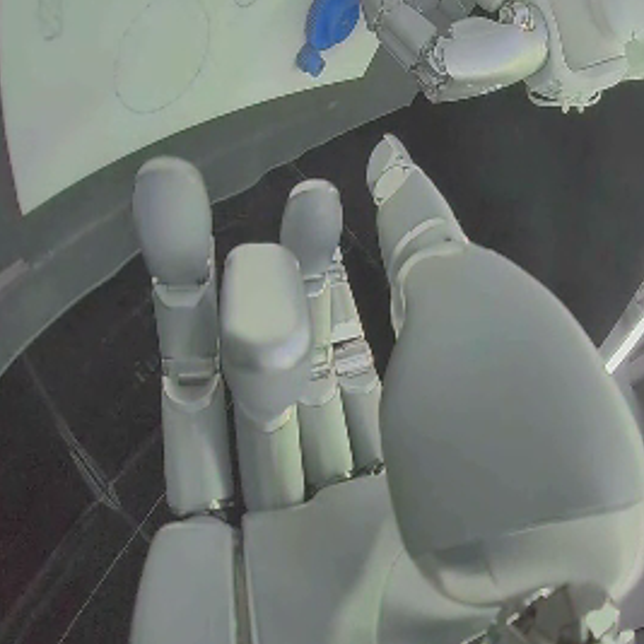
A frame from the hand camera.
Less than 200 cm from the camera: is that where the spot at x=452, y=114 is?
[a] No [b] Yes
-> b
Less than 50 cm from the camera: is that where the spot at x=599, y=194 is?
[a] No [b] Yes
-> a
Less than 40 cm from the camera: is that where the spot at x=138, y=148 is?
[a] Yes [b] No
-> a
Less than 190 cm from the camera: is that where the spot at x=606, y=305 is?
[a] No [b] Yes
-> b
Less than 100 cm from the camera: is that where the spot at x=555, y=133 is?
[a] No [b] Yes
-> b
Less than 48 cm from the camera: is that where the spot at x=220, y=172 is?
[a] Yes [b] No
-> a
